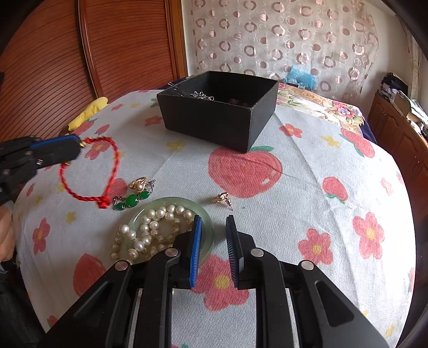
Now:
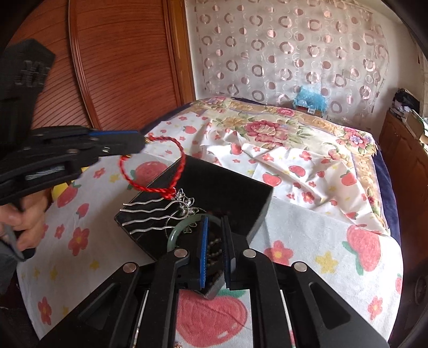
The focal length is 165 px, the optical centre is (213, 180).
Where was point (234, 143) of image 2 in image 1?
hidden
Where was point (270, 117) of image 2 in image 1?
hidden
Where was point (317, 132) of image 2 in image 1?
[307, 102]
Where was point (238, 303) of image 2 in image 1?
[271, 154]
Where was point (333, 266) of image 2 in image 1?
[336, 143]
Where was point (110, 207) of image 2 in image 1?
[137, 118]
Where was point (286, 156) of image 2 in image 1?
hidden
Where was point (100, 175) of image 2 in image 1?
[120, 107]
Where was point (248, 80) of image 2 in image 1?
[240, 60]
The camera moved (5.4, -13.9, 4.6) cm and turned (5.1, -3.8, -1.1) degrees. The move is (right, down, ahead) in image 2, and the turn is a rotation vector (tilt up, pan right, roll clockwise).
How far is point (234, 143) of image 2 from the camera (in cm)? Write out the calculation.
Same point in image 1: hidden, so can't triangulate
Depth by eye: about 79.5 cm
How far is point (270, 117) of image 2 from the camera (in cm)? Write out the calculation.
Same point in image 1: hidden, so can't triangulate
Depth by eye: about 103.4 cm
